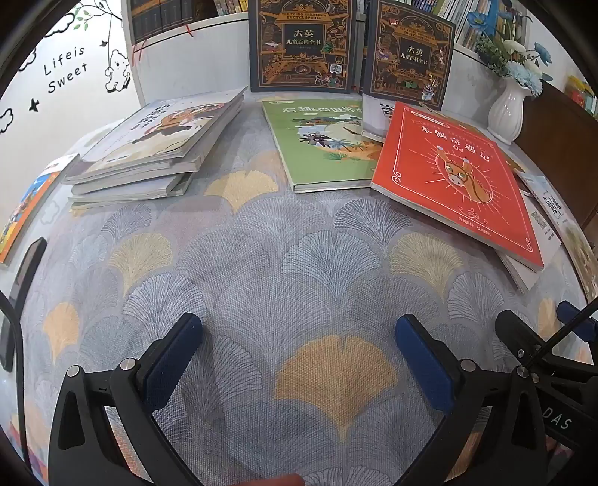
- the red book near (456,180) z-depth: 152mm.
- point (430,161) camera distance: 162mm.
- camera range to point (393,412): 80mm.
